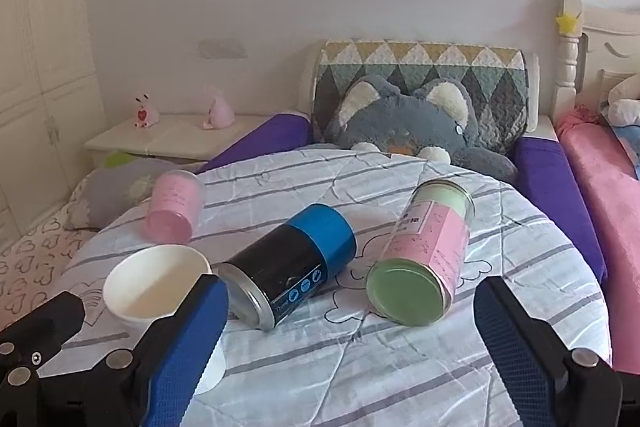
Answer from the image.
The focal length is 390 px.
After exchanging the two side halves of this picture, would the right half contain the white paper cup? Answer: yes
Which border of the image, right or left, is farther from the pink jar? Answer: right
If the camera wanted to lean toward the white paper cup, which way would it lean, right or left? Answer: left
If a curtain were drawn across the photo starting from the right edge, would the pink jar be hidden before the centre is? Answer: no
